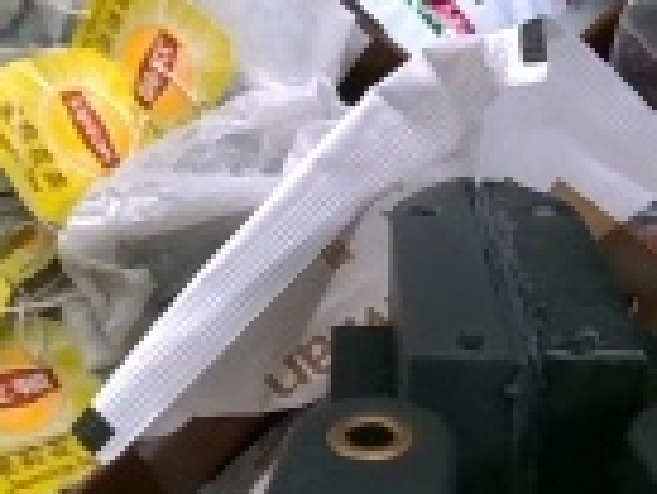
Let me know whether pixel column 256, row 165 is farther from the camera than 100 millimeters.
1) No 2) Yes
2
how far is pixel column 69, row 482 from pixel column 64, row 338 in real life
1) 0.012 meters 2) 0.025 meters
2
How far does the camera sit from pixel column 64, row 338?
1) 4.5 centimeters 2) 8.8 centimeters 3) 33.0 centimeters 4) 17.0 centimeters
4
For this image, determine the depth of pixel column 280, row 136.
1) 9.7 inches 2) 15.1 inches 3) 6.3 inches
3
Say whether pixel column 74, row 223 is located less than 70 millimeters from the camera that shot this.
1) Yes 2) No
2
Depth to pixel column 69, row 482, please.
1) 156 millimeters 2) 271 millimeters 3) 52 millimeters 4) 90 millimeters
1
